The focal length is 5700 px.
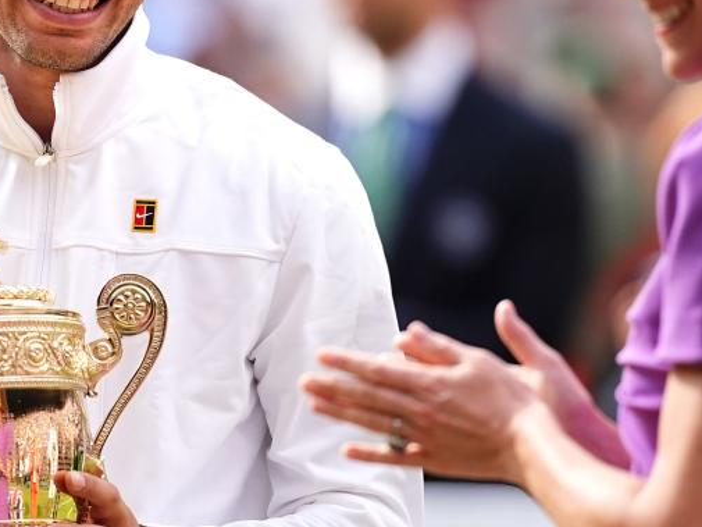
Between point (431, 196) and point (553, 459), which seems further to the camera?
point (431, 196)

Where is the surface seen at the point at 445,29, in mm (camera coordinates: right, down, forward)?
(259, -641, 15649)

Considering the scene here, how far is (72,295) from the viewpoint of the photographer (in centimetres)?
732

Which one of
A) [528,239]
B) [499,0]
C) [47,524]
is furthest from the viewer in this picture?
[499,0]

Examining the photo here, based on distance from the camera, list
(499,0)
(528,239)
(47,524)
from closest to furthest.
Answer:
(47,524), (528,239), (499,0)

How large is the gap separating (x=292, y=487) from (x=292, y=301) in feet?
0.81

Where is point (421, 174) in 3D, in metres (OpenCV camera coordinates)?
(0.18, -0.23, 14.86)

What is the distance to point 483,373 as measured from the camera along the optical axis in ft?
23.1

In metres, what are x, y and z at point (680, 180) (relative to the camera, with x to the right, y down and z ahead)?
(0.39, -0.10, 6.78)

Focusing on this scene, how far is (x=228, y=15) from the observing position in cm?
2204

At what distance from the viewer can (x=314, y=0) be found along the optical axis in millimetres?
22386

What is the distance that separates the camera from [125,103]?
24.9ft

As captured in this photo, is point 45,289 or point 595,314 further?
point 595,314

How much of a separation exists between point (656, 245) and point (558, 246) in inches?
28.6

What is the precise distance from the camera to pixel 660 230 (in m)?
6.91

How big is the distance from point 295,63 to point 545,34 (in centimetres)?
98

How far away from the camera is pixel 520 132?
14808 mm

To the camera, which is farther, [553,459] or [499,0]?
[499,0]

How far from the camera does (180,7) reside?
72.3 ft

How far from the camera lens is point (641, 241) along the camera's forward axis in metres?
16.5

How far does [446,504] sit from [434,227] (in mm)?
708

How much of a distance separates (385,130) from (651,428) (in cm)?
833

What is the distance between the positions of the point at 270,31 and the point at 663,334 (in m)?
15.5
